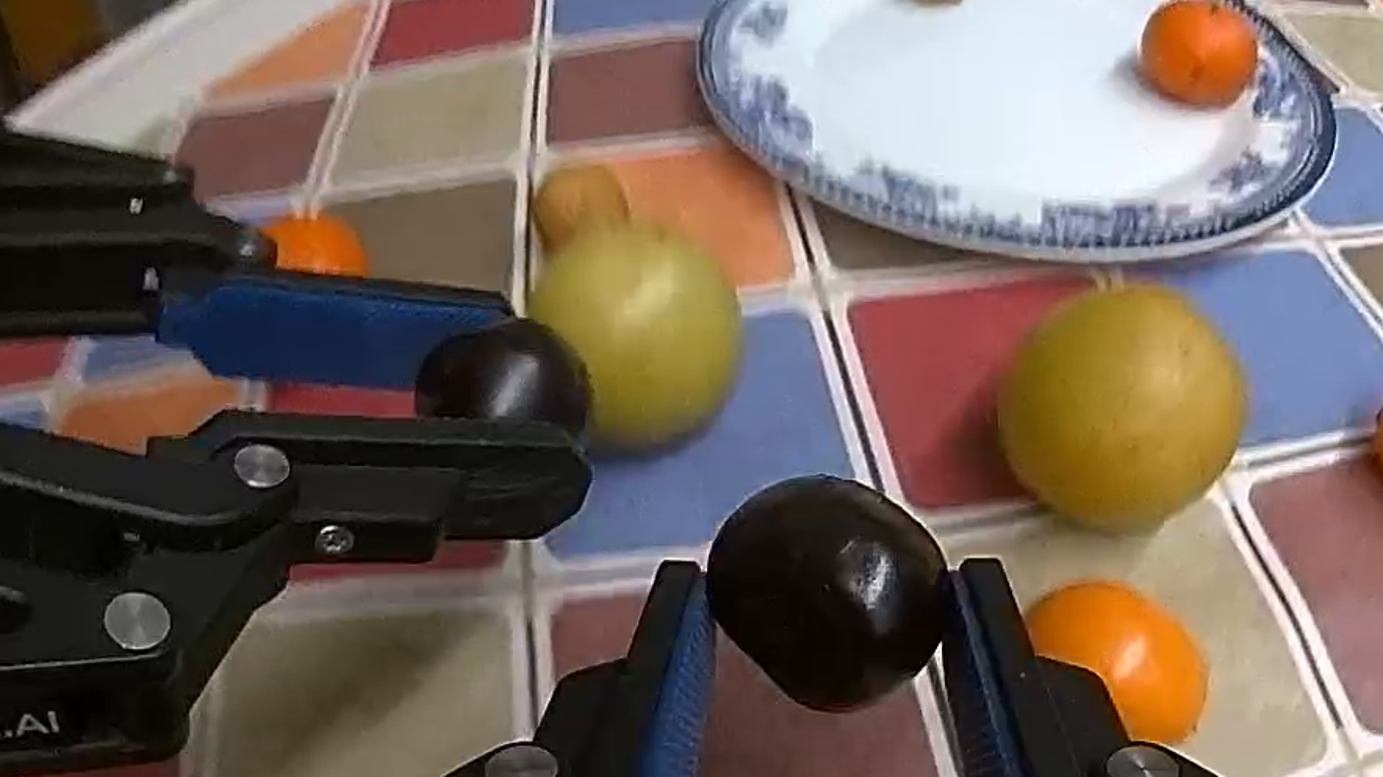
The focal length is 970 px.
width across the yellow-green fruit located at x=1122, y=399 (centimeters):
4.7
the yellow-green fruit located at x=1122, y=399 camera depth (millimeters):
172
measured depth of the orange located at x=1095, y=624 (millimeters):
154
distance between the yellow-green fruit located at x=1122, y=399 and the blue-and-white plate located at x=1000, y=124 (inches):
5.9
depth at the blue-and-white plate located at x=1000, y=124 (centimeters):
30.0
